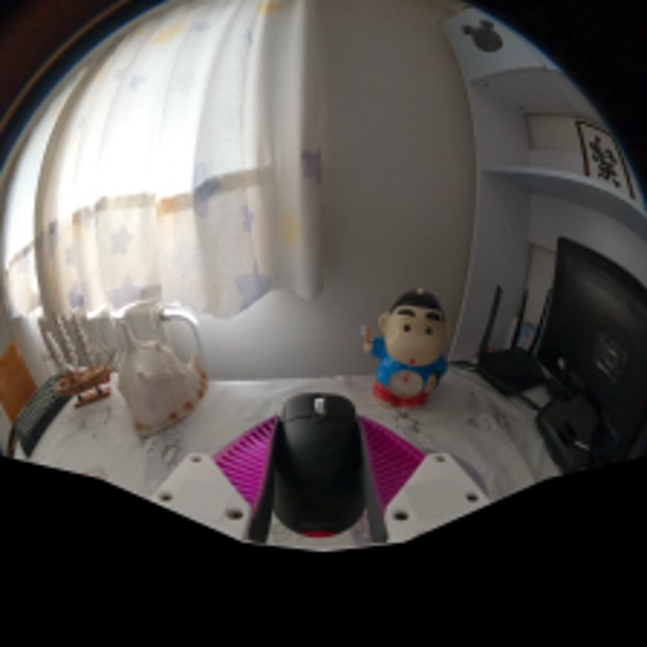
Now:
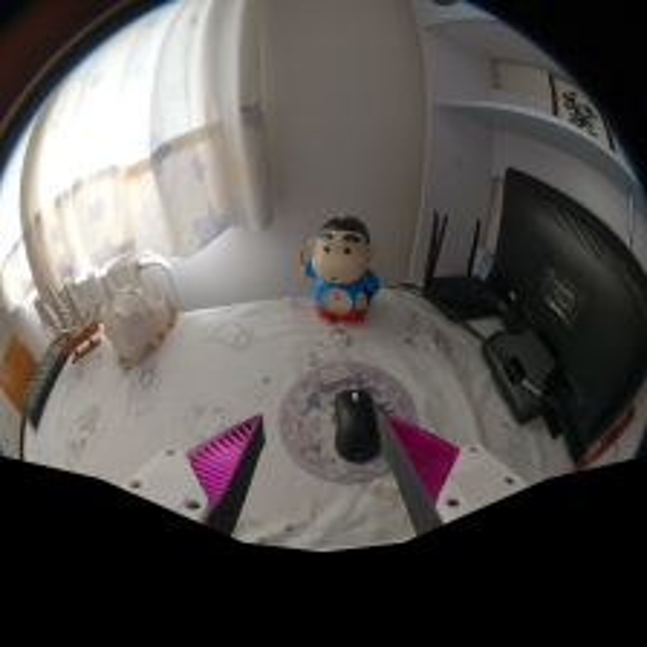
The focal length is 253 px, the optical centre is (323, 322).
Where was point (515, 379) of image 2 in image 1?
[568, 442]
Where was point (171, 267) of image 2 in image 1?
[200, 325]
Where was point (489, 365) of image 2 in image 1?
[543, 434]
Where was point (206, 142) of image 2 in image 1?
[256, 189]
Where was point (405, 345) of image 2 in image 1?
[469, 425]
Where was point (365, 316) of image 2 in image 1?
[428, 398]
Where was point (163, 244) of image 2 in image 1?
[195, 297]
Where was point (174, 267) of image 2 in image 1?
[204, 326]
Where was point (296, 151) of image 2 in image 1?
[350, 214]
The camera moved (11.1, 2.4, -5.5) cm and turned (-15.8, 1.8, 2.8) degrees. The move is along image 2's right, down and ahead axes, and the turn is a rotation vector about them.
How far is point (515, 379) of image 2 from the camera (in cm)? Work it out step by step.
Match in image 1: (568, 442)
Lens distortion: too large to triangulate
Depth by eye: about 35.8 cm
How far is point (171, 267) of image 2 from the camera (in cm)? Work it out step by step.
Match in image 1: (200, 325)
Lens distortion: too large to triangulate
Depth by eye: about 73.3 cm
